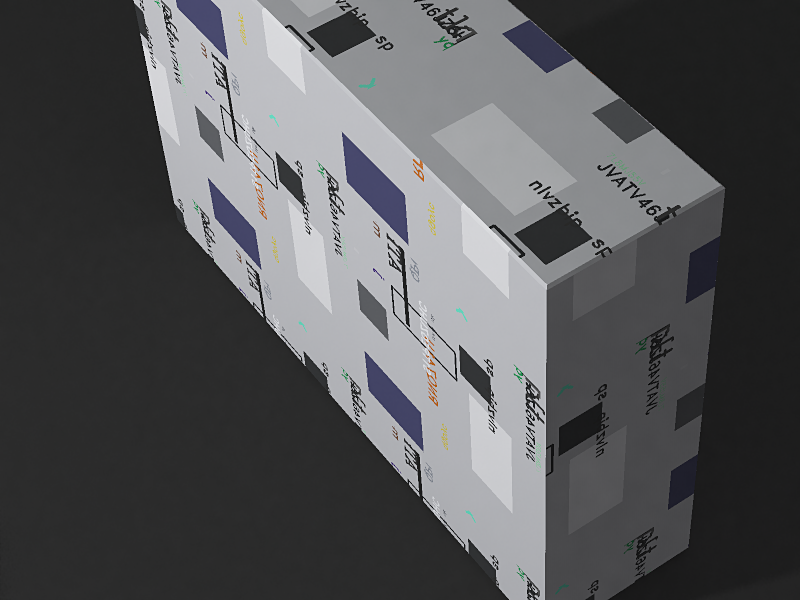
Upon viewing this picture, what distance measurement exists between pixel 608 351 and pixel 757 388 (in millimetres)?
157

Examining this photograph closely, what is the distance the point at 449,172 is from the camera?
494mm

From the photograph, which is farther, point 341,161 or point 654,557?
point 654,557

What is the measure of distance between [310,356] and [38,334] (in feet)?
0.321

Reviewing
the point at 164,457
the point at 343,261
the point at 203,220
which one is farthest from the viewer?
the point at 203,220

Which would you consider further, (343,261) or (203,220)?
(203,220)

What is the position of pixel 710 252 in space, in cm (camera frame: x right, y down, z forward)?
(7.9, -1.2, 50.2)

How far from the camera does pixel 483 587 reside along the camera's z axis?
60.2cm

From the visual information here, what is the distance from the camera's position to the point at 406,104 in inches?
20.13

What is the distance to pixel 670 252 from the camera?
0.491m

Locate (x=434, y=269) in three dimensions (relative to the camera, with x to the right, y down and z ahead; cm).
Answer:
(0.9, -0.8, 52.2)

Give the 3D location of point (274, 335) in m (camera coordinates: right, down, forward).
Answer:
(-0.042, 0.012, 0.671)

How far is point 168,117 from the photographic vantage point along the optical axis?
2.162 feet

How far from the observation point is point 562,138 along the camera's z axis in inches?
19.69

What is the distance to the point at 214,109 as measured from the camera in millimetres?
614

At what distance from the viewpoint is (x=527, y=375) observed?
0.503 m

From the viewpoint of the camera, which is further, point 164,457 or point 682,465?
point 164,457

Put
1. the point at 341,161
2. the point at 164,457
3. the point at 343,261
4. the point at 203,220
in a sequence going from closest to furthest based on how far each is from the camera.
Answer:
the point at 341,161 < the point at 343,261 < the point at 164,457 < the point at 203,220

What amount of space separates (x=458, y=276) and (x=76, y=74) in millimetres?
299

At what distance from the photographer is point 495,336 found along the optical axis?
50.8 cm

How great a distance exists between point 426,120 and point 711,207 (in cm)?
7.6

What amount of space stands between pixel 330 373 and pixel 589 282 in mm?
180

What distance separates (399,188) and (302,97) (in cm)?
4.7
